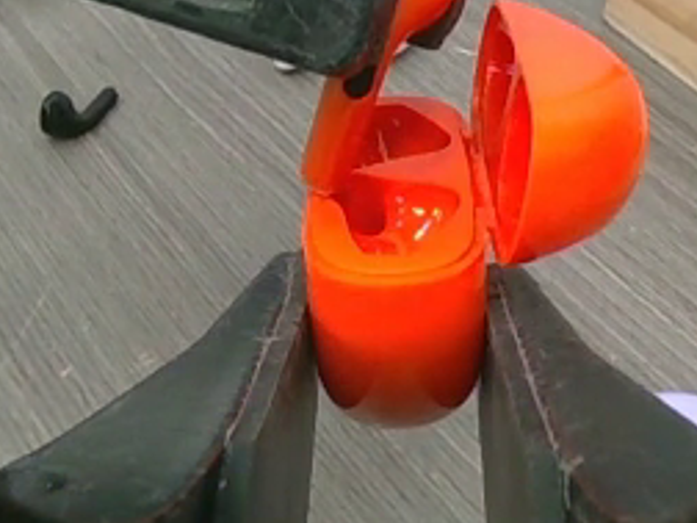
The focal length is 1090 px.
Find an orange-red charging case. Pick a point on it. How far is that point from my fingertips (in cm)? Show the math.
Where the fingertips would meet: at (398, 283), depth ≈ 14.9 cm
Orange-red charging case: at (419, 189), depth ≈ 12.6 cm
Forward = object depth − fingertip depth = 12.6 − 14.9 = -2.3 cm
Right of the fingertips ≈ 0.3 cm
Down from the fingertips ≈ -1.4 cm
Total distance = √(forward² + right² + down²) = √((-2.3)² + 0.3² + (-1.4)²) = 2.7 cm
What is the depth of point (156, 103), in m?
0.41
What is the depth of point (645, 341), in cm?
33.2
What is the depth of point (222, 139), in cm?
39.2
